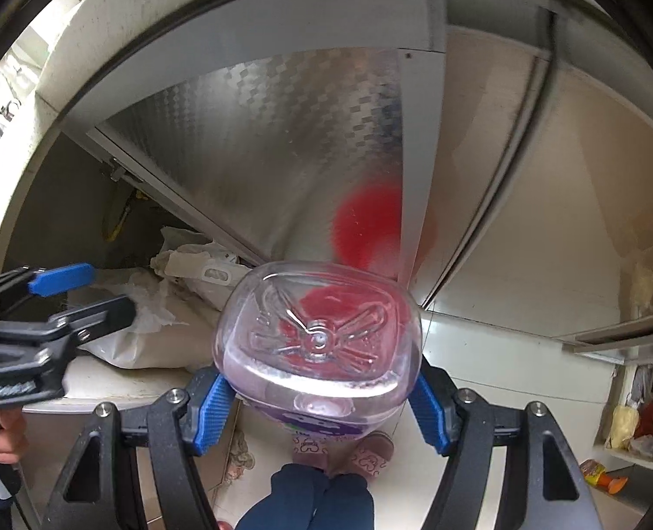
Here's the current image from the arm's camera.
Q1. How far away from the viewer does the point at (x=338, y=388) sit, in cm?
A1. 7.9 cm

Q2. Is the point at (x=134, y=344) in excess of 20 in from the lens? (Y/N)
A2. N

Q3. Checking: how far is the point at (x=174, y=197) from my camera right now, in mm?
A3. 273 mm

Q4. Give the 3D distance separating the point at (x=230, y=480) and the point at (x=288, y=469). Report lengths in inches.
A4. 14.3 in

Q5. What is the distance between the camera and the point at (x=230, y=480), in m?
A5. 0.569 m

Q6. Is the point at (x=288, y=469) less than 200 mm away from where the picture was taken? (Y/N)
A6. N

